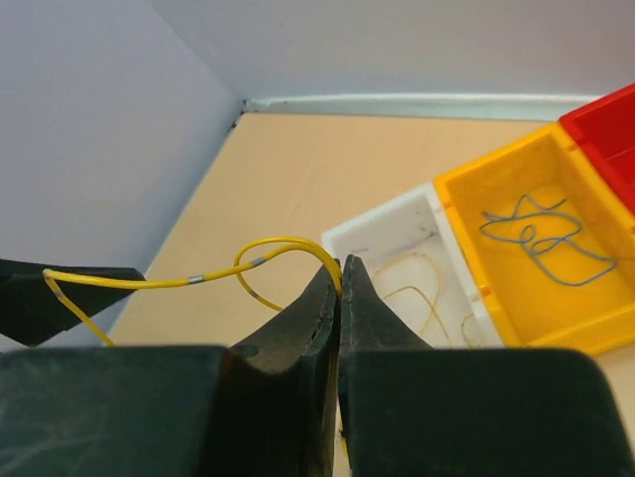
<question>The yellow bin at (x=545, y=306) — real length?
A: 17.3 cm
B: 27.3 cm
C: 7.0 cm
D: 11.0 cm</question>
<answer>A: 17.3 cm</answer>
